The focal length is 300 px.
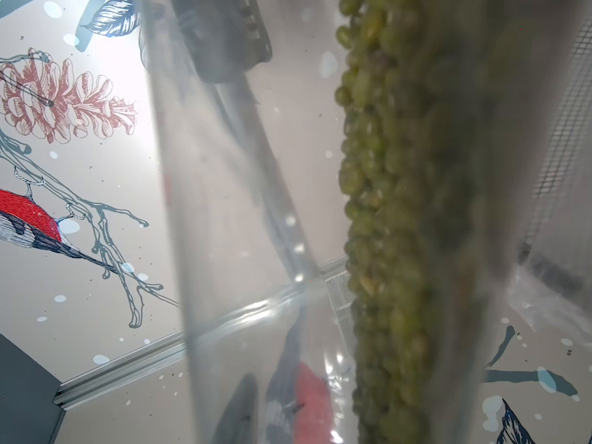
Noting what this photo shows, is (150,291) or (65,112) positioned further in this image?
(150,291)

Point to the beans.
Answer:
(397, 226)

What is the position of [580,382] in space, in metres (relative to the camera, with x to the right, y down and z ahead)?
(0.362, 0.190, 0.372)

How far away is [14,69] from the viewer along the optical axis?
40.3 centimetres

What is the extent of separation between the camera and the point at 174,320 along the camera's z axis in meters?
0.637

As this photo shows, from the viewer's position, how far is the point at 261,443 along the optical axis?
0.342m

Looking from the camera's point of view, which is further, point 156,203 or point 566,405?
point 156,203

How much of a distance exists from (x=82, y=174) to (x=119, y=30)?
0.676 feet

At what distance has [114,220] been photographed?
0.521 m

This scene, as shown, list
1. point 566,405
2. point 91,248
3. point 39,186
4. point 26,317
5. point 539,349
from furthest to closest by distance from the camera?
point 26,317, point 91,248, point 39,186, point 539,349, point 566,405

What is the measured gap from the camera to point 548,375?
1.284 feet

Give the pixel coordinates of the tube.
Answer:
(248, 226)

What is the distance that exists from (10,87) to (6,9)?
0.288ft

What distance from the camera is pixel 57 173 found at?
0.474m

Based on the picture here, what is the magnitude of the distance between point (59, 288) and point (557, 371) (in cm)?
78.5

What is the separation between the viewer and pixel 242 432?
72mm

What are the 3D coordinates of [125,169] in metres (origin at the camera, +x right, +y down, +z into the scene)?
(-0.261, -0.077, 0.484)

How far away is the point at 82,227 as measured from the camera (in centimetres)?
51.9

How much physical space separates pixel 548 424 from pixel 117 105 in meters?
0.680
